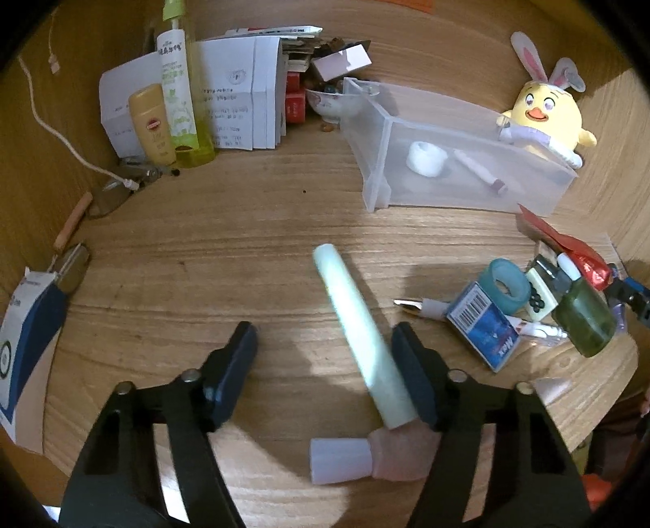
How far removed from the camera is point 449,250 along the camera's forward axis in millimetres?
171

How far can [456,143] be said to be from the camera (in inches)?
5.81

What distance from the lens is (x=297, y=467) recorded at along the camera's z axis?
0.083m

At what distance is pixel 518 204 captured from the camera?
0.651ft

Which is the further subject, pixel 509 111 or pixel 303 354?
pixel 509 111

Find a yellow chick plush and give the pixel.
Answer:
(544,114)

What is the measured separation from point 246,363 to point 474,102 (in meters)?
0.535

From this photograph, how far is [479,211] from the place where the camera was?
0.678 feet

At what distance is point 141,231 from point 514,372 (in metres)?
0.298

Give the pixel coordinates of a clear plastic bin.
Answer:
(459,163)

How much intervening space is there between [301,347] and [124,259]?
0.157m

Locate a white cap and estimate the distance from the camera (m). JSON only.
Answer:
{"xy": [366, 459], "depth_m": 0.078}

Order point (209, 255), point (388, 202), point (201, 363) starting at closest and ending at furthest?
point (201, 363) → point (209, 255) → point (388, 202)

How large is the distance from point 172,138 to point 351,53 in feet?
0.809

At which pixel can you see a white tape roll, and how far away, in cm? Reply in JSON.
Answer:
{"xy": [427, 159], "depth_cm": 16.0}

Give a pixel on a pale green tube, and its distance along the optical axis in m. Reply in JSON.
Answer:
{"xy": [358, 329], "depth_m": 0.114}

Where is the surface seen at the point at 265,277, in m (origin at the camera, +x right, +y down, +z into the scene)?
(-0.036, 0.009, 0.149)

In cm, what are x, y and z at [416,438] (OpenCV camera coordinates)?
(4.0, 7.6, 8.3)

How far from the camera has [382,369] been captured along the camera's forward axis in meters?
0.099

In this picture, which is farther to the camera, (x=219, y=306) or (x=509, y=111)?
(x=509, y=111)

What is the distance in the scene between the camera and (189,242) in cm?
16.5

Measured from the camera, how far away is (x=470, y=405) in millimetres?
57
